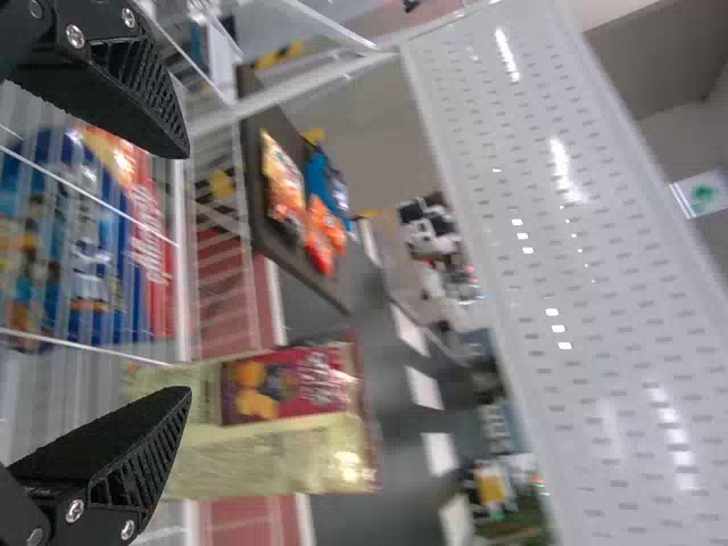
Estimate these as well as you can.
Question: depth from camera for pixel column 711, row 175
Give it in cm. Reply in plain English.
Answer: Pixel column 711, row 175 is at a depth of 232.8 cm.

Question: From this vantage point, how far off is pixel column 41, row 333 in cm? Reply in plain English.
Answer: The range from the camera to pixel column 41, row 333 is 45.9 cm.

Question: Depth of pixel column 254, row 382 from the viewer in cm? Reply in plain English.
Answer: Relative to the camera, pixel column 254, row 382 sits at a depth of 39.8 cm.

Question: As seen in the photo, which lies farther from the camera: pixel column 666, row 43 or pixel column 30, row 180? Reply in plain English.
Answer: Looking at pixel column 666, row 43 and pixel column 30, row 180, the one further back is pixel column 666, row 43.

